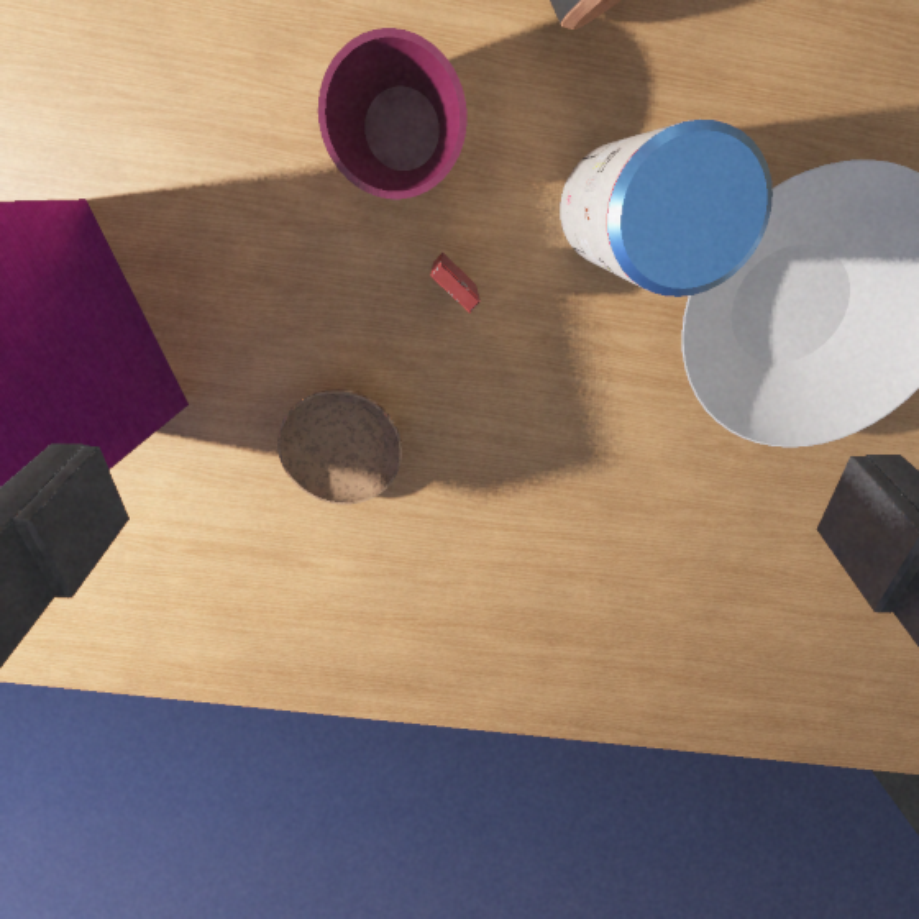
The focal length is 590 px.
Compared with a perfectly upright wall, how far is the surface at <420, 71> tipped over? 11°
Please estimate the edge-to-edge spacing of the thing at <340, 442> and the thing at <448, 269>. 3.4 in
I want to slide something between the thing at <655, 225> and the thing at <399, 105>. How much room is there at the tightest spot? 2.4 in
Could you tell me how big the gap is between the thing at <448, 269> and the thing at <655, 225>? 2.3 in
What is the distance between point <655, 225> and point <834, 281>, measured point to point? 7.7 in
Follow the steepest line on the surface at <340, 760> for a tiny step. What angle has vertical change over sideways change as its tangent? 90°
